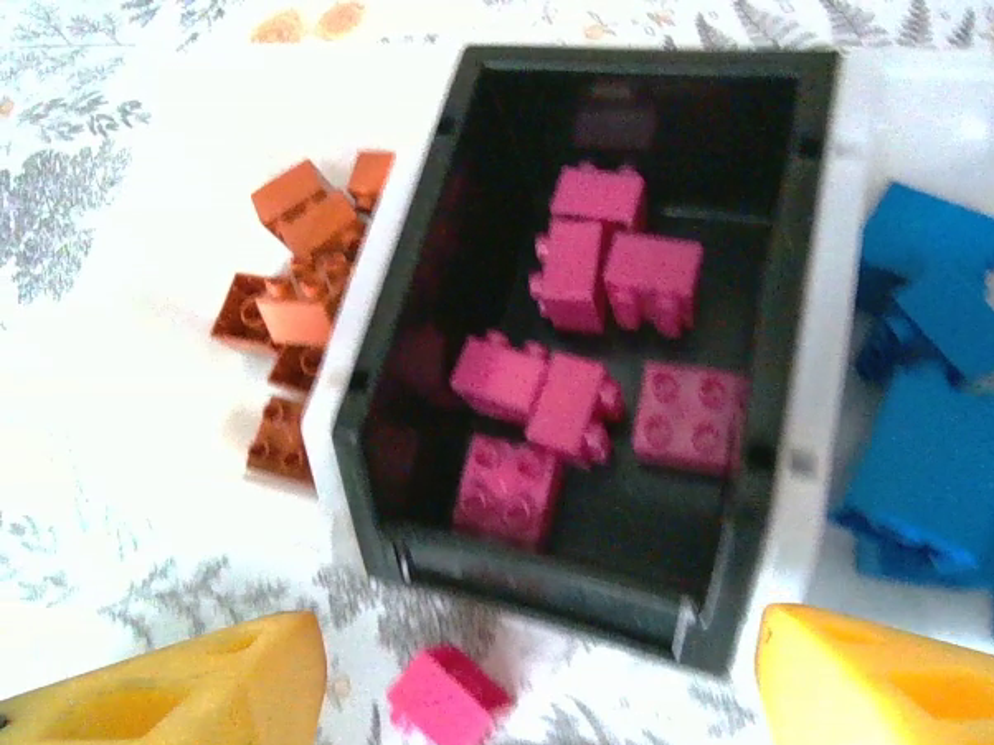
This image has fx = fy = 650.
From the wrist camera's view, which side of the blue brick at (x=933, y=471) faces away from the gripper: right or left?
right

Someone faces the lens and wants the pink brick at (x=651, y=273). Starting from the blue brick at (x=933, y=471), which way should they reach, their left or right?
right

After rotating the image 180 degrees, would the blue brick at (x=933, y=471) be shown higher than the pink brick at (x=651, y=273)?
yes

If pixels are streamed from the bottom row upward, does the pink brick at (x=651, y=273) arrive before the blue brick at (x=933, y=471)?
no

